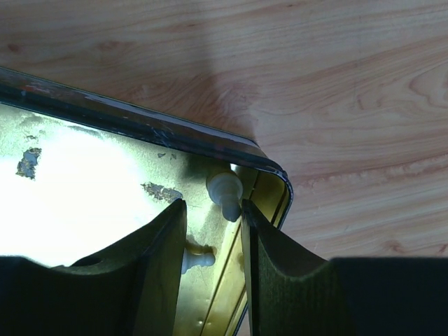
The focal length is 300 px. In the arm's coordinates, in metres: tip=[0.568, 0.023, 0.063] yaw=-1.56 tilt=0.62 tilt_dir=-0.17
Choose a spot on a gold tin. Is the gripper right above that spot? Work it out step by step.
Gold tin: at (71, 189)
Where the gripper would land: (212, 201)
Offset right in the image ~ -0.076 m
Offset up in the image ~ 0.003 m
Image right, in the arm's axes = (cos(yaw), sin(yaw)) = (cos(-1.56), sin(-1.56)) = (0.011, -1.000)
Image up, in the arm's axes = (-sin(yaw), cos(yaw)) = (1.000, 0.011)
Move = offset right * image right + offset up * image up = -0.076 * (0.011, -1.000) + 0.003 * (1.000, 0.011) = (0.002, 0.076) m
Target = tip + move = (0.568, 0.023) + (0.002, 0.076) = (0.570, 0.099) m
Distance to move = sqrt(0.002**2 + 0.076**2) = 0.076 m
Lined up (within 0.02 m)? 0.076 >= 0.02, so no
